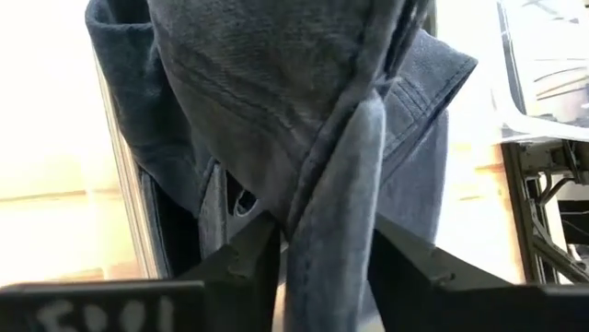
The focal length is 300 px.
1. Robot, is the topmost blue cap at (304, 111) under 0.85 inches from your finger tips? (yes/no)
No.
